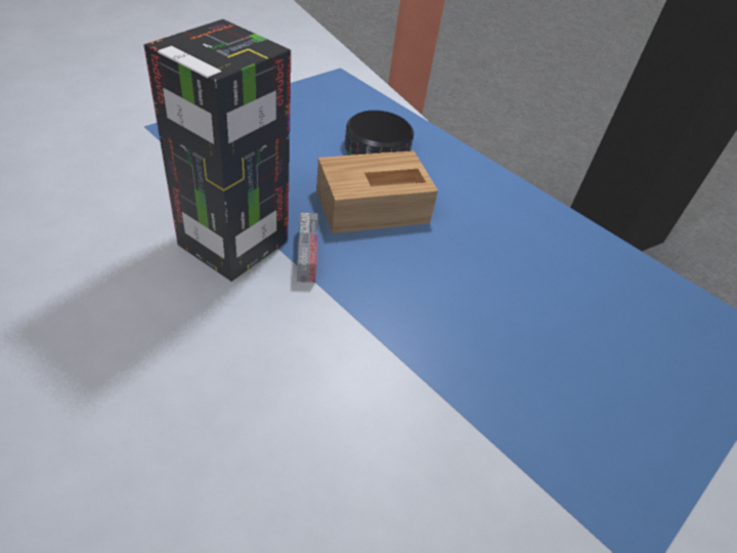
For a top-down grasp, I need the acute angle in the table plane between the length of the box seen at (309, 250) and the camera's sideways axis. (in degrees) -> 87 degrees.
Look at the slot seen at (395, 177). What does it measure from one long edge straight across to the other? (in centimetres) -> 3cm.
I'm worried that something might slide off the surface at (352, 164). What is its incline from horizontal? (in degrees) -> 0 degrees.
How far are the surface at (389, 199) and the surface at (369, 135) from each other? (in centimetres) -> 13cm.
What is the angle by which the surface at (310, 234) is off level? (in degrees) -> 0 degrees.
